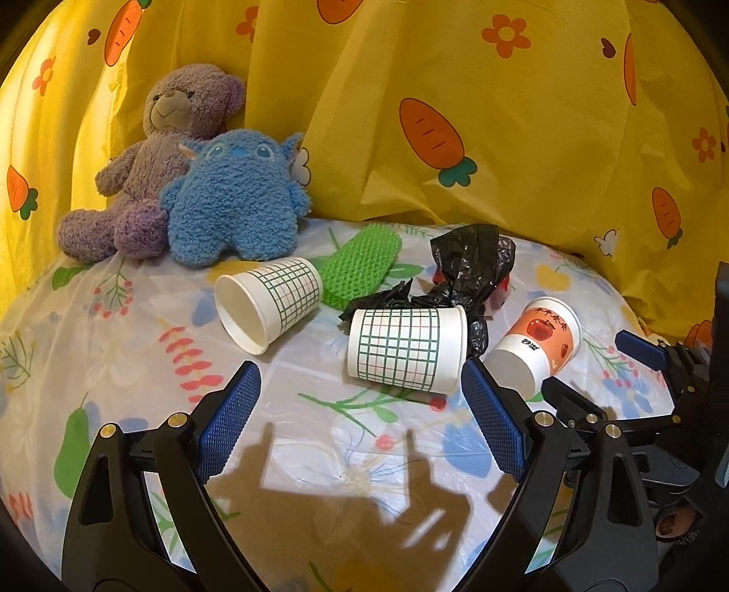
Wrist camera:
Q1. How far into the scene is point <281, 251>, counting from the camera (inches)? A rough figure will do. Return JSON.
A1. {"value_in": 12}

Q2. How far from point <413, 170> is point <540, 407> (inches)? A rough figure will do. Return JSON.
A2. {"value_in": 15}

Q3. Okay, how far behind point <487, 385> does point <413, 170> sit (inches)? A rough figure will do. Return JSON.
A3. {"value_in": 13}

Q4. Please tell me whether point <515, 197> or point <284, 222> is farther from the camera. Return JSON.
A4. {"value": "point <515, 197>"}

